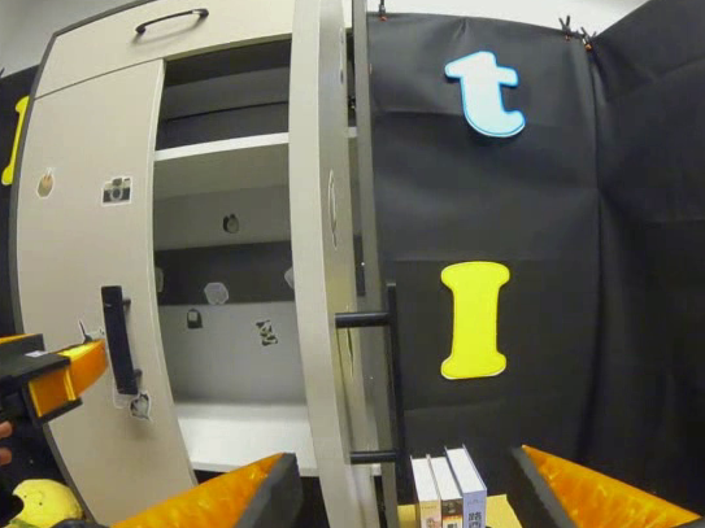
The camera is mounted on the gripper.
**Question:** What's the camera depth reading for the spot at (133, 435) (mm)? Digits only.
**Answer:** 136

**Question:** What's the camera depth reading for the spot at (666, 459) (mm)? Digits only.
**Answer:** 182

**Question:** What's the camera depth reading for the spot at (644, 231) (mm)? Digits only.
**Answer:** 228

